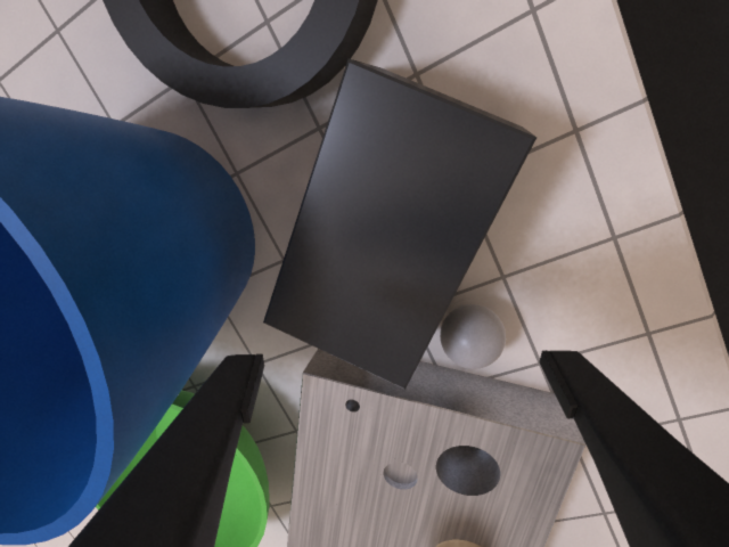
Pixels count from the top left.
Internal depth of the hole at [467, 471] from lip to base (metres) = 0.03
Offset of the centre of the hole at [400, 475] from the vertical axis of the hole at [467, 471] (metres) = 0.03
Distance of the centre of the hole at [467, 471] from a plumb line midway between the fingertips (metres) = 0.09
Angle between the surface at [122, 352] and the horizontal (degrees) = 85
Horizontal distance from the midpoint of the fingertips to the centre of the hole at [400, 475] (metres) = 0.10
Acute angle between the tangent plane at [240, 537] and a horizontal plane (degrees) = 66
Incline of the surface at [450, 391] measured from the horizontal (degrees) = 90
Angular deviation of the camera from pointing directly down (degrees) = 25
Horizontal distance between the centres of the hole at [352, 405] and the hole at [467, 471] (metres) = 0.06
